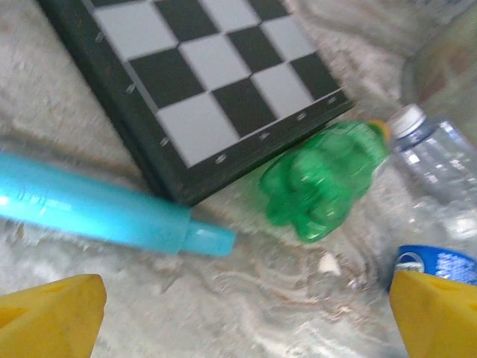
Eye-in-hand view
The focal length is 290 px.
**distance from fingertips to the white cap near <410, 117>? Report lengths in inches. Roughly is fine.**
Roughly 11in

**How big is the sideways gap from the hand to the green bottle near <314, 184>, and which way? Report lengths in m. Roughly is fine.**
Right: 0.04m

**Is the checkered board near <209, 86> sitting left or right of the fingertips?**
Left

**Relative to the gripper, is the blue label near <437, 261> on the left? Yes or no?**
No

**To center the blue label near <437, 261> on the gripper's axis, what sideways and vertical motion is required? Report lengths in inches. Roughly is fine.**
Right: 6in, down: 3in

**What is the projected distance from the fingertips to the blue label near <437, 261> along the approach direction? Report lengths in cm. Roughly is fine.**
Roughly 10cm

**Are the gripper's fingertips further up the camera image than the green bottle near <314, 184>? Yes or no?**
No

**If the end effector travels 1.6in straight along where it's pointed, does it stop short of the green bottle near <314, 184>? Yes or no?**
Yes

